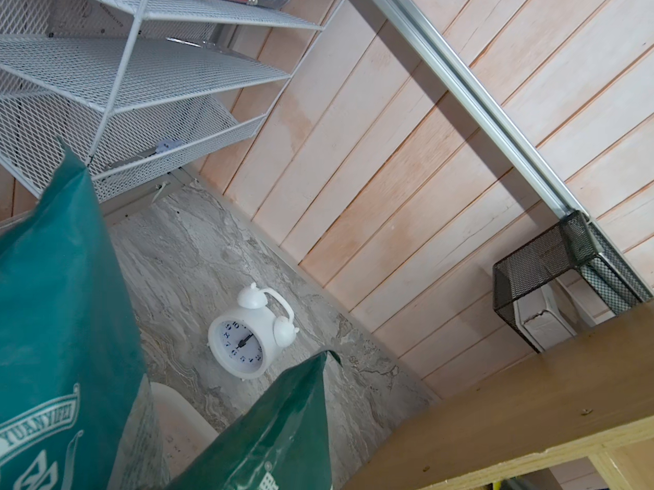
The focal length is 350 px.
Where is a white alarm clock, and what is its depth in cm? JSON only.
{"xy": [252, 334], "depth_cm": 41.9}
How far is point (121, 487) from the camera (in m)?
0.135
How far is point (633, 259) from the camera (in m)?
0.517
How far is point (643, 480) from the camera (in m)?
0.234
